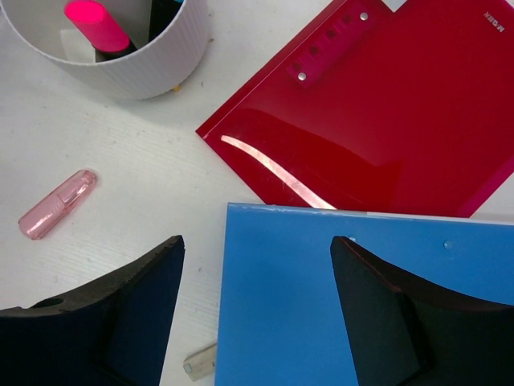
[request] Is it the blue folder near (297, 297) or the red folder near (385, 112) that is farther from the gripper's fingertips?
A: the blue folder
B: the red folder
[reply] B
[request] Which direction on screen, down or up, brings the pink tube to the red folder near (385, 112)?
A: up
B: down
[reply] A
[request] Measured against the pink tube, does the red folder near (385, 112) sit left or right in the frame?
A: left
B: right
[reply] B
